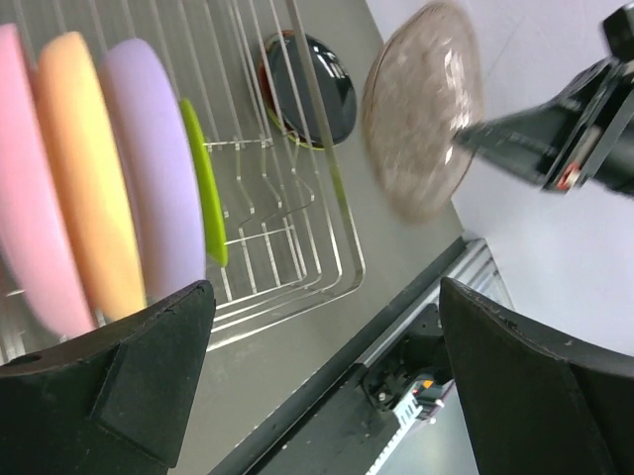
**In a horizontally flipped, selfie-style version of this photo, is the pink plate at pixel column 34, row 239 on the left or right?**
Right.

**If air were blown at the pink plate at pixel column 34, row 239 from the outside inward toward the photo's middle, which way would the pink plate at pixel column 34, row 239 be pushed, right or left?**
Right.

**Suppose a half-photo thumbnail must include the part of the lime green plate at pixel column 210, row 200. Which half, right or left, should it show?**
Left.

